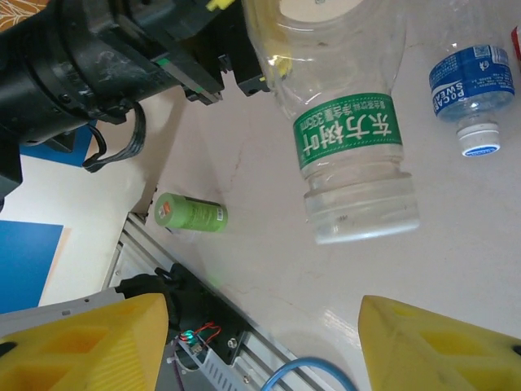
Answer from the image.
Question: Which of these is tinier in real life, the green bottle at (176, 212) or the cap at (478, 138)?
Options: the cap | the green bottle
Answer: the cap

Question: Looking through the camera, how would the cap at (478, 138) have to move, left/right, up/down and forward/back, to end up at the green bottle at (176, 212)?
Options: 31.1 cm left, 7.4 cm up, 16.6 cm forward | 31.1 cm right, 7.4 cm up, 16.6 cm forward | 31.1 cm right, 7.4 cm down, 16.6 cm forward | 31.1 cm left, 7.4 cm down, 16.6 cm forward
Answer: 31.1 cm left, 7.4 cm down, 16.6 cm forward

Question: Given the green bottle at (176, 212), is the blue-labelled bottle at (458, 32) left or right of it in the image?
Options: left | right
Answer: right

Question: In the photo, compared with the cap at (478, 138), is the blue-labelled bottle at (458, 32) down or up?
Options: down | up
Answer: up

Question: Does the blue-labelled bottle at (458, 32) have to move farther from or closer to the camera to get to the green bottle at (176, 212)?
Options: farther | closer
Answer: farther

